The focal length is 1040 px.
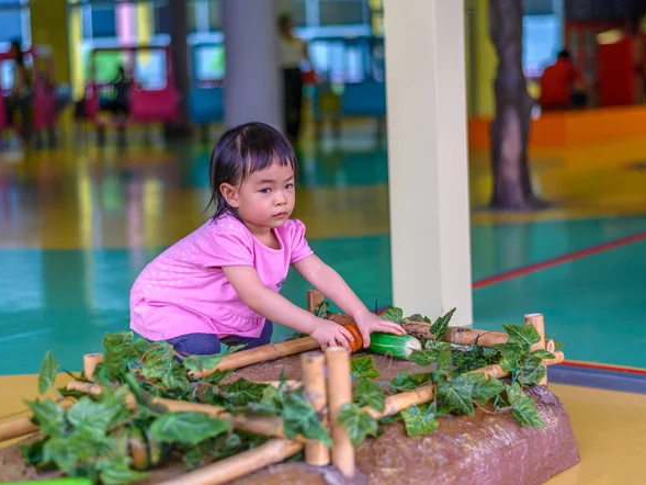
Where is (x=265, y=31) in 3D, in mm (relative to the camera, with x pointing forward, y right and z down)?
(6656, -365, -1351)

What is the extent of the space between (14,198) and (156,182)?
1423 mm

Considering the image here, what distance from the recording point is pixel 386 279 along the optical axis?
512 cm

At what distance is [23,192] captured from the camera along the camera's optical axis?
956 cm

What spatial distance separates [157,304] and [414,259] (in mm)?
1217

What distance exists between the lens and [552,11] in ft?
80.1

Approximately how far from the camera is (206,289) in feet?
9.53

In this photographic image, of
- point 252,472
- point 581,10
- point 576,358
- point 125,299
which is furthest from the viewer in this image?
point 581,10

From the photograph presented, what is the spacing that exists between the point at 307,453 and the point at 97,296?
10.0 ft

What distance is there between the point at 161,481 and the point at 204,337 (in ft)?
2.87

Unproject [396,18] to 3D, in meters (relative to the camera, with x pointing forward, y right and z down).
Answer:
(3.76, 0.27, -0.81)

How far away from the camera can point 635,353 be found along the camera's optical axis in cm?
353

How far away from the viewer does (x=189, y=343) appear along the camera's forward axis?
2.84 meters

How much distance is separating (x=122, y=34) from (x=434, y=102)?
71.6 ft

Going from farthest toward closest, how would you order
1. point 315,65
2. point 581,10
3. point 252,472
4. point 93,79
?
point 315,65, point 581,10, point 93,79, point 252,472

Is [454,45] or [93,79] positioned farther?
[93,79]

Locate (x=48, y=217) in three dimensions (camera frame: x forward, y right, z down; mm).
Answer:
(7843, -2068, -186)

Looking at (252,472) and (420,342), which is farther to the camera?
(420,342)

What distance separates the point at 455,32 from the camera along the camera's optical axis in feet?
12.4

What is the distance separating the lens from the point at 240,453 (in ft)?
6.53

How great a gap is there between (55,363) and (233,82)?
4.63 meters

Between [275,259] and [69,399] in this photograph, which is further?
[275,259]

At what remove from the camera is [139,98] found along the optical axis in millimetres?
14920
